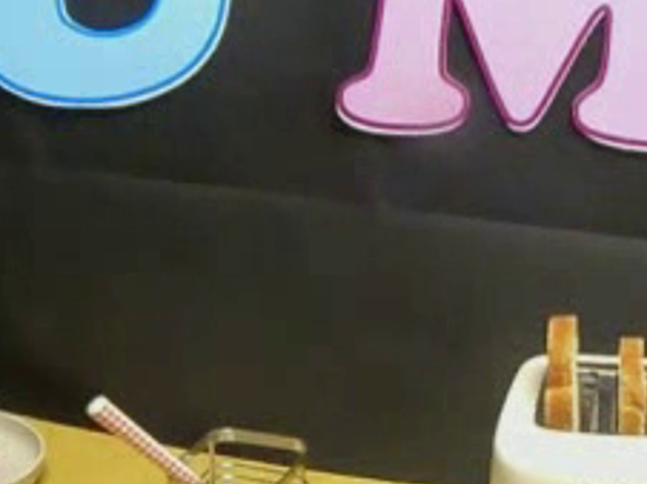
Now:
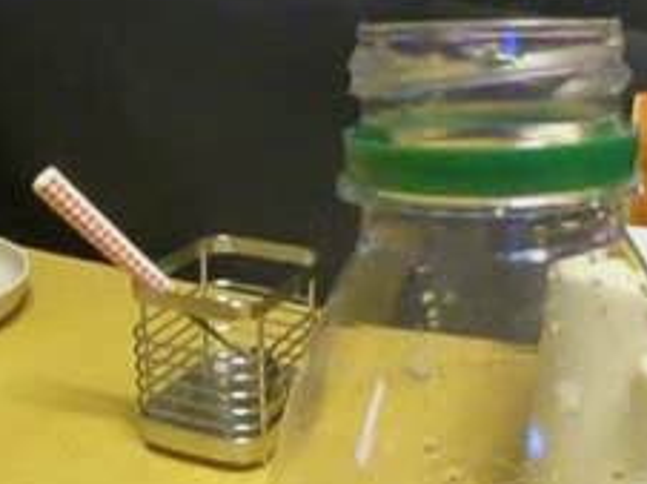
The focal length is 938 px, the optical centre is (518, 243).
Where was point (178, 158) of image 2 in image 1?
[159, 344]
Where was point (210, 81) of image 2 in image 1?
[184, 271]
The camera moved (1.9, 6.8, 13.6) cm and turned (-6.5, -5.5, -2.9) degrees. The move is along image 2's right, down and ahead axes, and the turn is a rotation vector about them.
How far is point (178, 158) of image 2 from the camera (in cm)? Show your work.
In image 1: (159, 344)
Lens distortion: too large to triangulate
Depth by eye ~ 71.5 cm
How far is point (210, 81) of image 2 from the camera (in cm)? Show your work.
In image 1: (184, 271)
Lens distortion: too large to triangulate
Depth by eye ~ 69.3 cm
